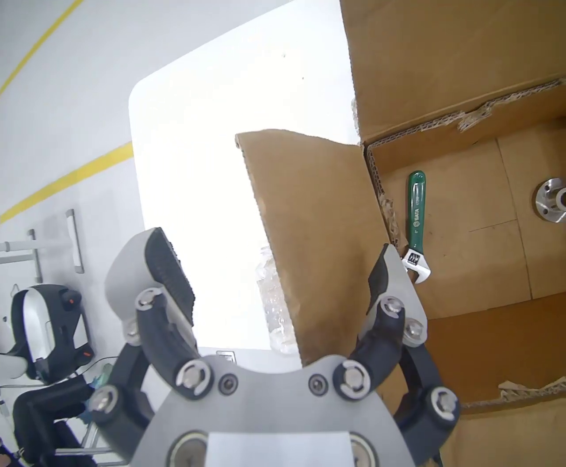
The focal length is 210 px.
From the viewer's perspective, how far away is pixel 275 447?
4.6cm

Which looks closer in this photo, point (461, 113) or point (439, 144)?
point (461, 113)

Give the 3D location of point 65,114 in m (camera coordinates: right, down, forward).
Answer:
(-1.594, -0.912, 1.461)

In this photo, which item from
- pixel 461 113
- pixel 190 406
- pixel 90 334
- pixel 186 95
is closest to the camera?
pixel 190 406

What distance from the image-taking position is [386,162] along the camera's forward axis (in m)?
0.240

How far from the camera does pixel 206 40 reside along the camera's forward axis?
104.1 cm

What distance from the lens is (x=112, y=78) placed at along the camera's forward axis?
4.170 feet

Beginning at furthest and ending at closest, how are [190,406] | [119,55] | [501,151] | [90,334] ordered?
[90,334]
[119,55]
[501,151]
[190,406]

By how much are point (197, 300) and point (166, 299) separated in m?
0.386

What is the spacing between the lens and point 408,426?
0.188 ft

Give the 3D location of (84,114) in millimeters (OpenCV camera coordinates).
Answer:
(-1346, -852, 1384)

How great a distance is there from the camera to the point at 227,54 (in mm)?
371

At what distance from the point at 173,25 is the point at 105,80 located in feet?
1.971

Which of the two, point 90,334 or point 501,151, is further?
point 90,334

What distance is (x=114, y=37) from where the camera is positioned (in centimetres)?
124.6

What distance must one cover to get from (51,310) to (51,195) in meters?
0.920

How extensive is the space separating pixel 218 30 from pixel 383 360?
148.2 cm

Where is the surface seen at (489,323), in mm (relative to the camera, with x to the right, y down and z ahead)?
(264, 109, 240)

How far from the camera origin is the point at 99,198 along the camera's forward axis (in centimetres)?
139.4

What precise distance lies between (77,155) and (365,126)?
204.3 centimetres

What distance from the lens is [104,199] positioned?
1.379m

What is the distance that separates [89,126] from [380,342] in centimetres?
202.8

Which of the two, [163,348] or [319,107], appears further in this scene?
[319,107]
